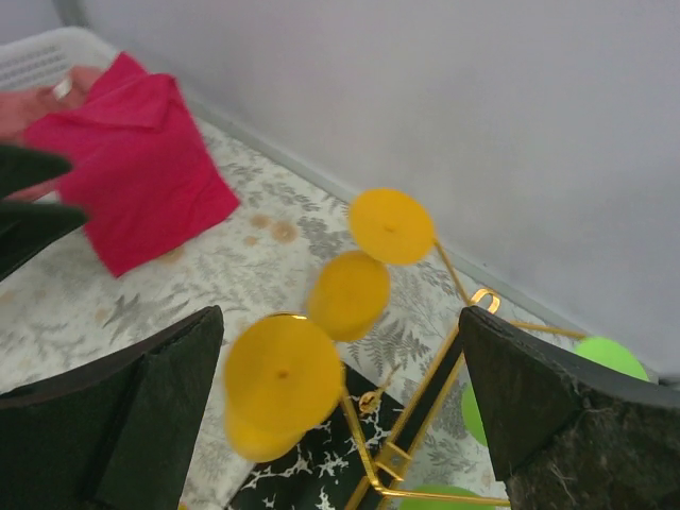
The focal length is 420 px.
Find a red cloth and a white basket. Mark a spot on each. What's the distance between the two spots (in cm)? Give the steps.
Red cloth: at (145, 180), depth: about 54.5 cm
White basket: at (36, 61), depth: about 60.6 cm
Difference across the image: about 26.8 cm
Depth difference = 60.6 - 54.5 = 6.1 cm
Straight-line distance = sqrt(difference across the image^2 + depth difference^2) = sqrt(26.8^2 + 6.1^2) = 27.5 cm
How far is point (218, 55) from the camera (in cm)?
63.8
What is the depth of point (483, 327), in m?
0.12
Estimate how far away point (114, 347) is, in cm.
52.1
